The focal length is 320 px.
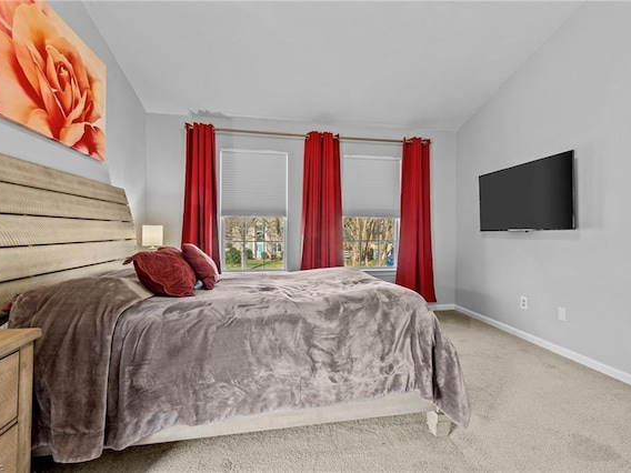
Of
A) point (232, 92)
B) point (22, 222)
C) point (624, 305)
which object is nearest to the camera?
point (22, 222)

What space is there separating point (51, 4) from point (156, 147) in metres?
1.96

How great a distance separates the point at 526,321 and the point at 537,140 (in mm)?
1875

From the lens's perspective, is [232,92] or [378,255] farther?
[378,255]

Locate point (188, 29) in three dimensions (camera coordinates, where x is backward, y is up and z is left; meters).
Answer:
(-2.86, 1.83, 1.12)

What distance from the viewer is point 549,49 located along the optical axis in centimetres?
309

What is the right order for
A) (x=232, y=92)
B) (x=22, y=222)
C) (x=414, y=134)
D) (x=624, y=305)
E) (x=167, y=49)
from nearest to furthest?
(x=22, y=222)
(x=624, y=305)
(x=167, y=49)
(x=232, y=92)
(x=414, y=134)

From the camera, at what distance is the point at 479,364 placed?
2684mm

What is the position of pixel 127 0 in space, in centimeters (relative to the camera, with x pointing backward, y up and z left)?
(-256, 186, 148)

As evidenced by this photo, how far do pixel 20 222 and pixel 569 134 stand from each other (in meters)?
4.12

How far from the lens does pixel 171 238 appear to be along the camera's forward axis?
401 cm

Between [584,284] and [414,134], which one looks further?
[414,134]

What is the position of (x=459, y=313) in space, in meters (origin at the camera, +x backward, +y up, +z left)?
(-4.36, -1.06, -1.97)

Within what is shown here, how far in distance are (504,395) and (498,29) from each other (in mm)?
3158

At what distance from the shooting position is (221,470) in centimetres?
150

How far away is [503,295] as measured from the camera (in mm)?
3661

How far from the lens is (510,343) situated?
3.20 meters

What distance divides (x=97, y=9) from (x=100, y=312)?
2542 millimetres

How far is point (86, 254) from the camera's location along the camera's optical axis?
2255mm

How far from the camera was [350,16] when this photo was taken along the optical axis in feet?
9.05

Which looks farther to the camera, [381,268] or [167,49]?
[381,268]

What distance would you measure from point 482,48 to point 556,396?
124 inches

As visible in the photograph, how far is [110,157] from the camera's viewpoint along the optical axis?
2885 mm
